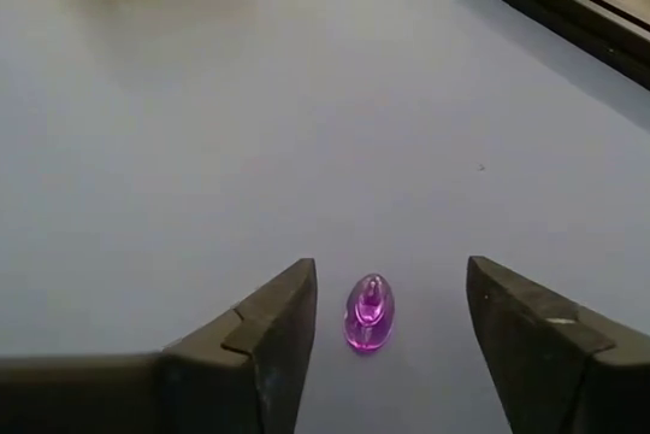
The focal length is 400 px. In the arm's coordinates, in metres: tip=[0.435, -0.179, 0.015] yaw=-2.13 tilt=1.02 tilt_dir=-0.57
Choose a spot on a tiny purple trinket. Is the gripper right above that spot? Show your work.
Tiny purple trinket: at (370, 312)
Where the gripper would land: (384, 308)
Gap right in the picture ≈ -0.005 m
Gap up in the picture ≈ -0.002 m
Picture right, in the arm's axes = (cos(yaw), sin(yaw)) = (cos(-2.13), sin(-2.13)) = (-0.531, -0.848)
Picture up, in the arm's axes = (-sin(yaw), cos(yaw)) = (0.848, -0.531)
Move = gap right × picture right + gap up × picture up = -0.005 × (-0.531, -0.848) + (-0.002) × (0.848, -0.531) = (0.001, 0.005) m
Target = tip + move = (0.435, -0.179) + (0.001, 0.005) = (0.436, -0.174) m
Length of the move = √(0.001² + 0.005²) = 0.005 m
Lined up (within 0.02 m)? 0.005 < 0.02, so yes
